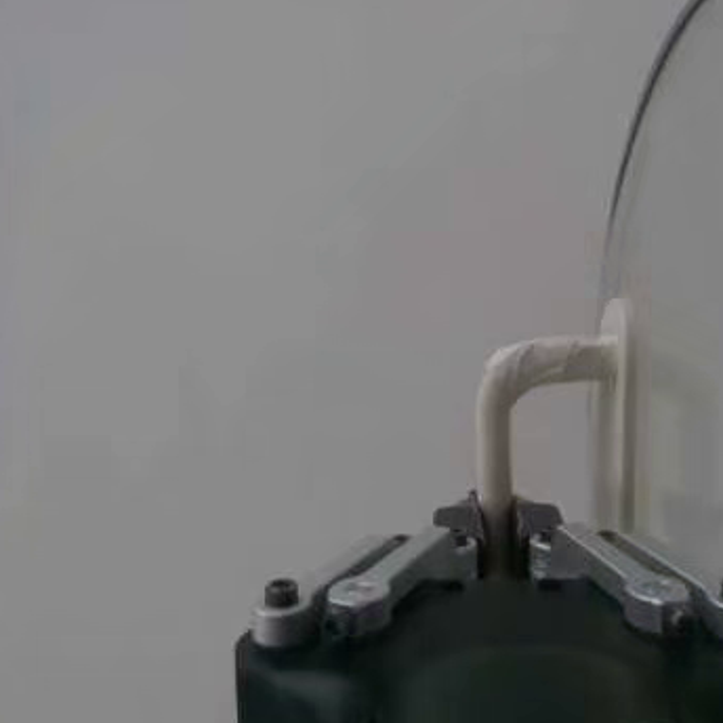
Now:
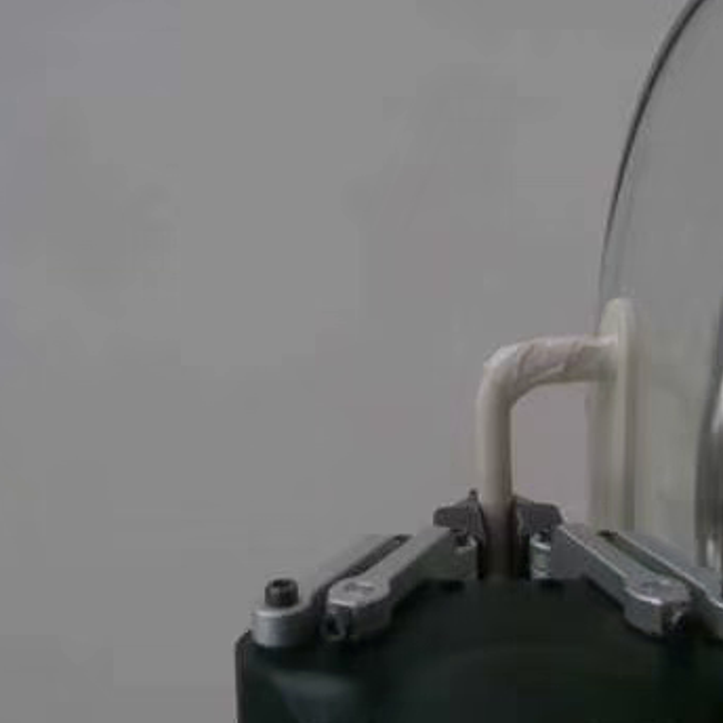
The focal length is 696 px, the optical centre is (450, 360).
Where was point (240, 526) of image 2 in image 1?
[534, 219]
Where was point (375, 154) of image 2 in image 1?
out of view
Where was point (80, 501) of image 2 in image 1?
[393, 212]
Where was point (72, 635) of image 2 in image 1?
[393, 325]
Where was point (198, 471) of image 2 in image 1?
[493, 175]
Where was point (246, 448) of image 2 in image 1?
[536, 149]
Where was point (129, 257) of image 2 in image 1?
out of view
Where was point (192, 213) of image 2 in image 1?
out of view
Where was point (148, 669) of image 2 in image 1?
[458, 351]
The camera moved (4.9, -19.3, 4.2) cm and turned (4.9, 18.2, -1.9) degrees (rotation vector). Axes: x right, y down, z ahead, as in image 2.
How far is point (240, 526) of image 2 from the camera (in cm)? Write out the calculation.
In image 1: (534, 219)
Lens distortion: small
Without the rotation = (534, 219) rotated by (-4.9, -18.2, 1.9) degrees = (315, 278)
Shift in y = 278 - 526 = -248 px
Pixels from centre = 278 - 360 = -82 px
Depth = (focal length · move down - pixels from centre · move ahead) / shift = (696 · (-19.3) - (-82) · 4.2) / (-248) = (-13432.8 - (-344.4)) / (-248) = -13088.4 / (-248) = 52.8 cm
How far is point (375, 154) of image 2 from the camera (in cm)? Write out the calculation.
In image 1: out of view, so can't triangulate
Estimated depth ≈ 59.0 cm
